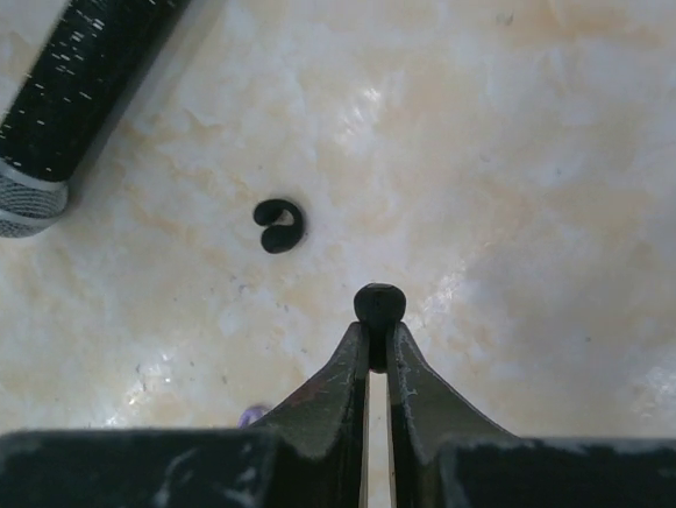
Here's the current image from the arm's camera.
1. Along the viewing direction, how far away is point [433, 301]?
The scene depth at point [433, 301] is 21.5 centimetres.
2. Which is nearer to us in this shot, point [659, 34] or point [71, 300]?
Of the two, point [659, 34] and point [71, 300], the one nearest the camera is point [659, 34].
3. If I'm looking through this camera, how far away is point [68, 8]?
The distance between the lens and point [68, 8] is 26.0 centimetres.
4. If you measured straight from point [568, 390] to point [127, 139] with a ruler, what would you get?
The straight-line distance between point [568, 390] and point [127, 139] is 26.3 centimetres.
5. Estimate the camera's range to point [234, 310].
The distance between the lens and point [234, 310] is 26.6 centimetres.
